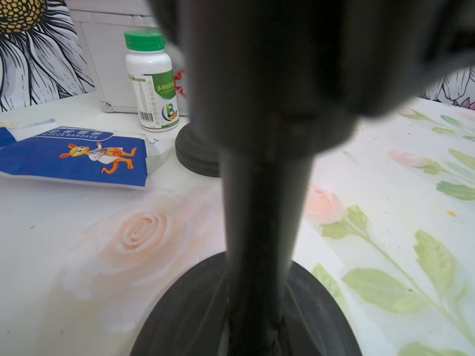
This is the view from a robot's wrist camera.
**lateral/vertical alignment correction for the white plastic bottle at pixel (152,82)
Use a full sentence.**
The alignment correction needed for the white plastic bottle at pixel (152,82) in the end effector's frame is 12.3 centimetres left and 5.5 centimetres up.

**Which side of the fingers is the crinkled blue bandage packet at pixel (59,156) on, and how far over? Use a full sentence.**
The arm's lateral step to align the jaws with the crinkled blue bandage packet at pixel (59,156) is 16.6 centimetres left.

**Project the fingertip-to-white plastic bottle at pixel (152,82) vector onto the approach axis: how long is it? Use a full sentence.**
The forward distance from the fingertips along the tool axis to the white plastic bottle at pixel (152,82) is 20.1 centimetres.

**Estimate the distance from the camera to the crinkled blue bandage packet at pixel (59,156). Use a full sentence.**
The crinkled blue bandage packet at pixel (59,156) is at a depth of 17.8 centimetres.

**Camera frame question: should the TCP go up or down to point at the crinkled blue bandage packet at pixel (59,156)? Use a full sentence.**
In the wrist camera frame, the gripper points at the crinkled blue bandage packet at pixel (59,156) by going up.

